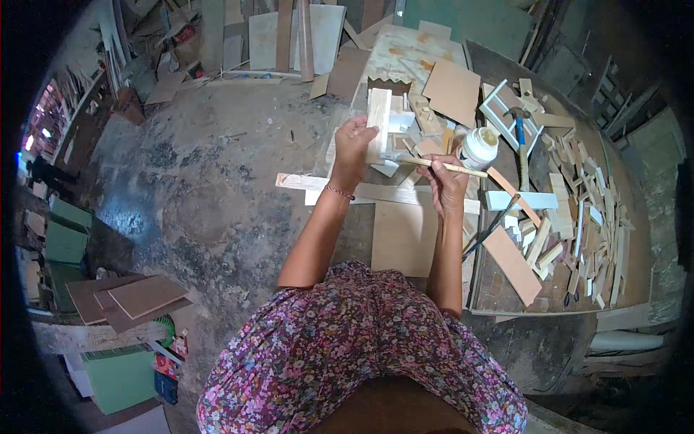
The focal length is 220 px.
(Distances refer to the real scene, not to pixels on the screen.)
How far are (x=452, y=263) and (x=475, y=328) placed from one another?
4.384 feet

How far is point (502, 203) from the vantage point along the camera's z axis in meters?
0.499

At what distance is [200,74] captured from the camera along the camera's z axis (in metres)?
2.029

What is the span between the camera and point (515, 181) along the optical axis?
577 millimetres

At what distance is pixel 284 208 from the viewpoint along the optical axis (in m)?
1.468

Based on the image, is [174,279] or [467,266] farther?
[174,279]

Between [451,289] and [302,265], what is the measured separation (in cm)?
25.9

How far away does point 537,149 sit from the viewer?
552 millimetres

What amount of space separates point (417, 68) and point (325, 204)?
794 millimetres

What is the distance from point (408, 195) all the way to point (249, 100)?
202.5 centimetres

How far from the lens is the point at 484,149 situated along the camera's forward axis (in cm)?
47.0

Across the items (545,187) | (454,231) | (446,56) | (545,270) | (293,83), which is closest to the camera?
(454,231)

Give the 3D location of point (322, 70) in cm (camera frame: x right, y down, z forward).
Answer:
(-30.1, -137.6, 176.2)

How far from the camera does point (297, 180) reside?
0.572 m

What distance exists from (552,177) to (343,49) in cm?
211.7

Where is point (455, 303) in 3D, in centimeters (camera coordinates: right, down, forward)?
(18.2, 15.9, 34.8)

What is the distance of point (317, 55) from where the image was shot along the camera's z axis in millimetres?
1683

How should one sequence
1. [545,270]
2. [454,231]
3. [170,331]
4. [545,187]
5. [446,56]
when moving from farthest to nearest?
[170,331] → [446,56] → [545,187] → [545,270] → [454,231]

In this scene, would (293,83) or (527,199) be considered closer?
(527,199)

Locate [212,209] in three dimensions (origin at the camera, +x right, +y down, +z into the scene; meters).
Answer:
(-1.127, -0.044, 1.500)

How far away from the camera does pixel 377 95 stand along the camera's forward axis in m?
0.362

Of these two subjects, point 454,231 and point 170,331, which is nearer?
point 454,231

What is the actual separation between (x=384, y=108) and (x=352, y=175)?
0.146 meters
